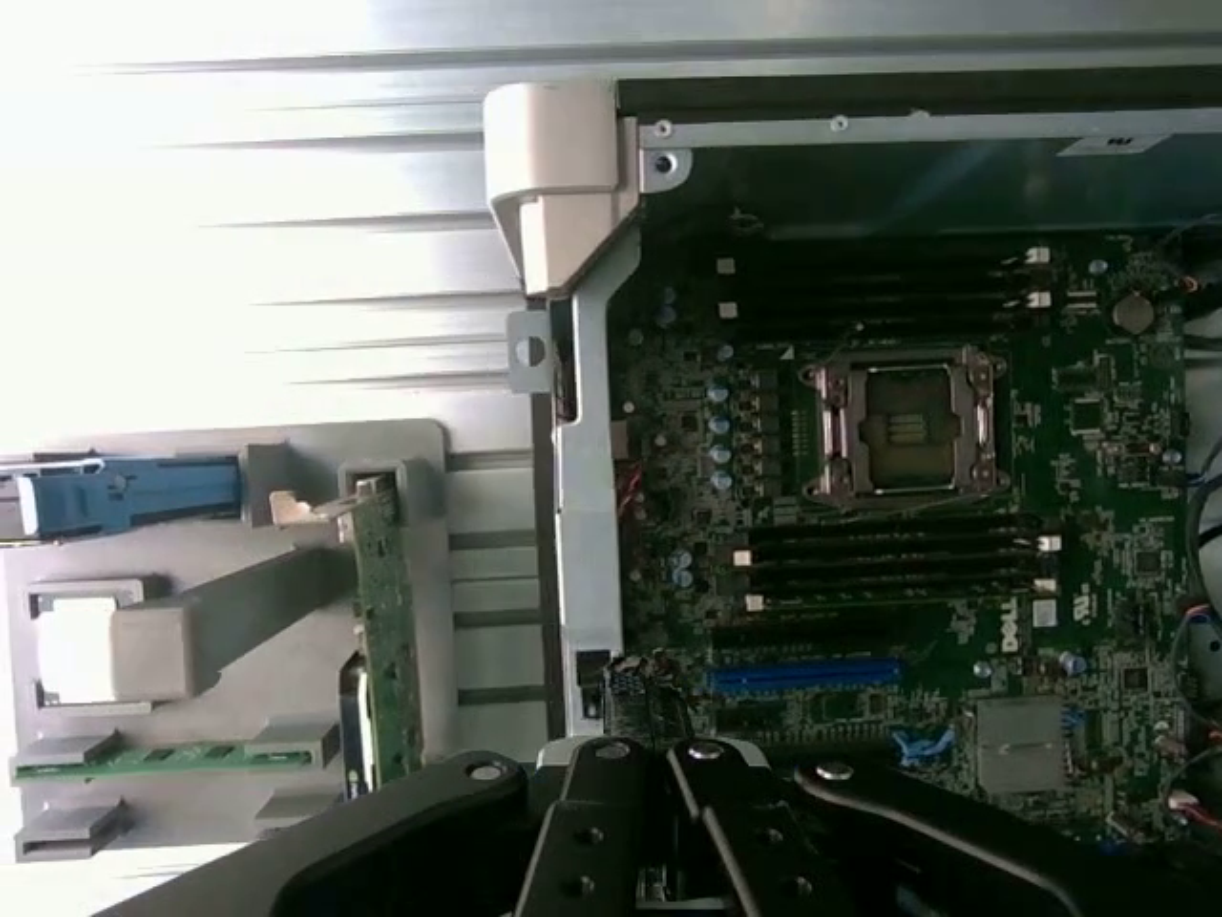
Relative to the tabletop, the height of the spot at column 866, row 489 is 20 mm.
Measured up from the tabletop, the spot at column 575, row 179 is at 167 mm.
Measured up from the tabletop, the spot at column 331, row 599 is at 0 mm.
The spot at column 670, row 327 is 18 mm above the tabletop.
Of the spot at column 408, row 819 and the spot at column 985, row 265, the spot at column 985, row 265 is lower.
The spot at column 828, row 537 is 17 mm above the tabletop.
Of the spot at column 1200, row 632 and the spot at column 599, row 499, the spot at column 599, row 499 is higher.
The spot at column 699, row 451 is 17 mm above the tabletop.
